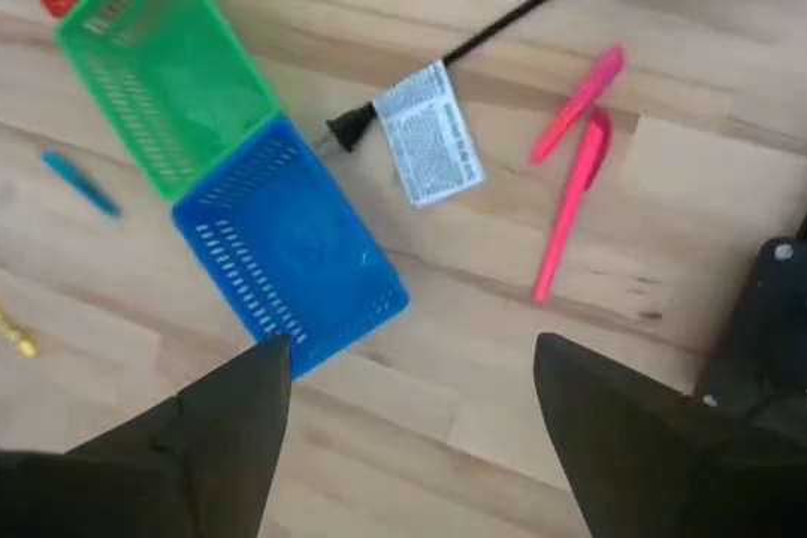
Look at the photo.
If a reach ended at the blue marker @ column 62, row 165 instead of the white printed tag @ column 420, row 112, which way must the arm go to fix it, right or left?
right

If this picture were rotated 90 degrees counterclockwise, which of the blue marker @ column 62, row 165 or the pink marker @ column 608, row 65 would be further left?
the pink marker

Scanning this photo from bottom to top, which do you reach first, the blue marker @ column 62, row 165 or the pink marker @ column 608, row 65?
the blue marker

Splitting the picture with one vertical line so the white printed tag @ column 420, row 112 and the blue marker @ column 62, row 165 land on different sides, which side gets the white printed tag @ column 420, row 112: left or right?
right

